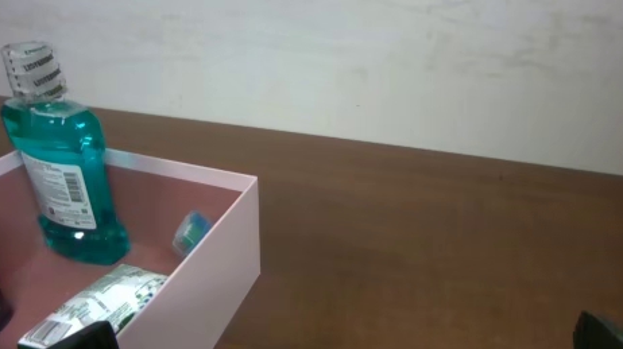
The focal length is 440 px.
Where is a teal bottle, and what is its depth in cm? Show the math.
Location: (55, 134)
Edge pixels: (23, 43), (101, 263)
Size in the image = sqrt((101 - 23)**2 + (263 - 43)**2) = 233 px
Actual size ~ 17.4 cm
Distance from the camera = focal length * actual size / size in the image = 440 * 17.4 / 233 = 32.9 cm
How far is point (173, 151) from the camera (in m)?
0.565
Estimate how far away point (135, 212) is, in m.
0.371
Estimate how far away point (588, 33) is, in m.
0.508
